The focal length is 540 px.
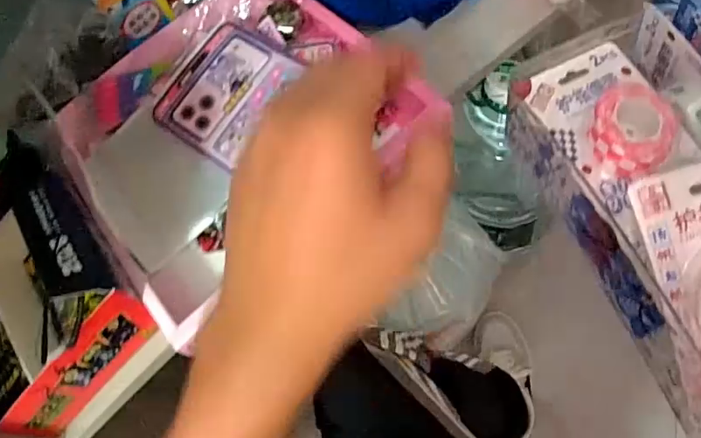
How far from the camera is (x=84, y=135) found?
16.23 inches

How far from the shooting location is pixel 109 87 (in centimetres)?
41.3

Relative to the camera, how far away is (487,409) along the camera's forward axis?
0.86m

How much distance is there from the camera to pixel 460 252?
2.293ft

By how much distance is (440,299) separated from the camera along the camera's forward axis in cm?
70.9

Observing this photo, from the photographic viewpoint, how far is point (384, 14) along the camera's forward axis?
41.0 cm

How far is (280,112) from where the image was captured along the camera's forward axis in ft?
0.68

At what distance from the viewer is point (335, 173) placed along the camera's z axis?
20.3 centimetres
